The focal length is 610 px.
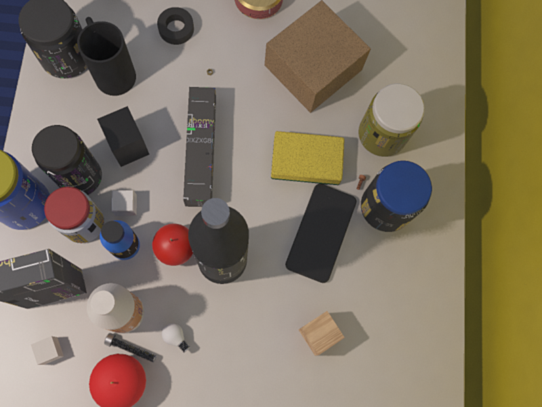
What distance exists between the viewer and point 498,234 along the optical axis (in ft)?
3.105

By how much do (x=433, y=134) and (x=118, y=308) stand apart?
0.576 meters

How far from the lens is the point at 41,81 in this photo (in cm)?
100.5

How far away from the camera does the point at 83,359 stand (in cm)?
89.5

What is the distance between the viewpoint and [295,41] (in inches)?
37.97

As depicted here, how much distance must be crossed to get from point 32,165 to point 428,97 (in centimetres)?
65.8

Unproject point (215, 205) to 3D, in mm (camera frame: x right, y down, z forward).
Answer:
(-59, 2, 655)

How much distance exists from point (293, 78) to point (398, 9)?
25.7 centimetres

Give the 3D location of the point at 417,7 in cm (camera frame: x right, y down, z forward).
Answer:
(25.7, -34.5, 107.7)

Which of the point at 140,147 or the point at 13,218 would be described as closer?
the point at 13,218

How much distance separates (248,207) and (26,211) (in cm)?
32.7

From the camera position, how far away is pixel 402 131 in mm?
897

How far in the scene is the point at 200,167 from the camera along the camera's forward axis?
0.938m

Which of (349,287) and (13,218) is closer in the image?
(13,218)

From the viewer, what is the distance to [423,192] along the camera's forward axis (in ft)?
2.838

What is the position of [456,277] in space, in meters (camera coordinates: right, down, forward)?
(0.289, 0.116, 0.955)

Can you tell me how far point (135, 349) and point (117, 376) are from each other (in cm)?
6.9

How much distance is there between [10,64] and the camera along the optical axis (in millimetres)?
1812

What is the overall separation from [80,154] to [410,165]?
465mm

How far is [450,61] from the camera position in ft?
3.455
